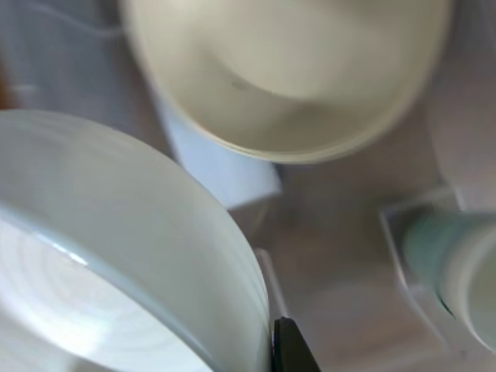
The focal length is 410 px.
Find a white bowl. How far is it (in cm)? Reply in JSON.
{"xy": [287, 53], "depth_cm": 32.4}
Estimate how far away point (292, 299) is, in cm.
35.1
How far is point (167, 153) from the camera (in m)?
0.339
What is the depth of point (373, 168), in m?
0.344
